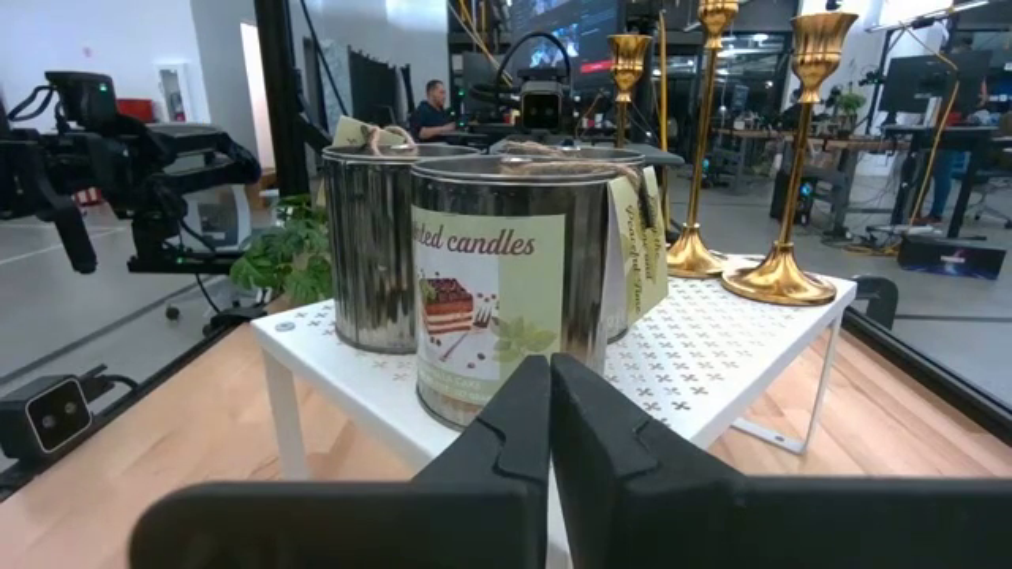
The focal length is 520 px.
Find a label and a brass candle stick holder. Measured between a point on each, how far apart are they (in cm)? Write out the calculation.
Label: at (490, 260), depth ~ 15.7 cm
Brass candle stick holder: at (775, 283), depth ~ 31.6 cm
Difference across the image ~ 17.3 cm
Depth difference = 31.6 - 15.7 = 15.9 cm
Straight-line distance = sqrt(difference across the image**2 + depth difference**2) = sqrt(17.3**2 + 15.9**2) = 23.5 cm
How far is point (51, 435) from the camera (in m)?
0.37
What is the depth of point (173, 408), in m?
0.44
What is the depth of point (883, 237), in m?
3.85
